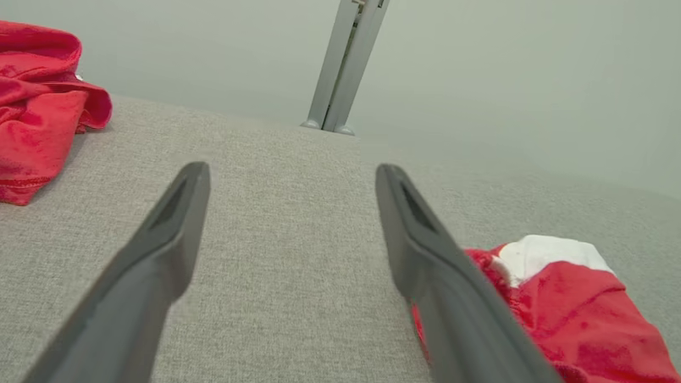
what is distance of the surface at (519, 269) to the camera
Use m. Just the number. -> 0.277
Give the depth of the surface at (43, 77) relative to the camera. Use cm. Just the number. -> 28.1
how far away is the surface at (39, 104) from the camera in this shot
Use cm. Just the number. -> 26.0
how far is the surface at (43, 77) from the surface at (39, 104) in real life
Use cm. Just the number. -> 3.7
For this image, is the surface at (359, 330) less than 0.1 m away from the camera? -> no
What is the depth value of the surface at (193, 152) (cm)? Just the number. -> 33.7
